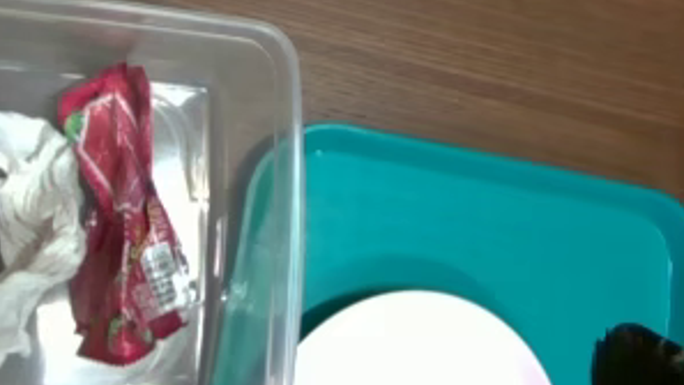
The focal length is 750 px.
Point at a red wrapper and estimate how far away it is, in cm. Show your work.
Position in the image: (132, 282)
Edge pixels: (108, 71), (136, 358)
Span in the image = sqrt((136 - 108)**2 + (358 - 71)**2) = 288 px
Physical span ~ 13.2 cm
Depth = focal length * physical span / span in the image = 750 * 13.2 / 288 = 34.4 cm
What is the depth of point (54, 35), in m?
0.33
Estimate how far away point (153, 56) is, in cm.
35.0
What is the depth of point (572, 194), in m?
0.46
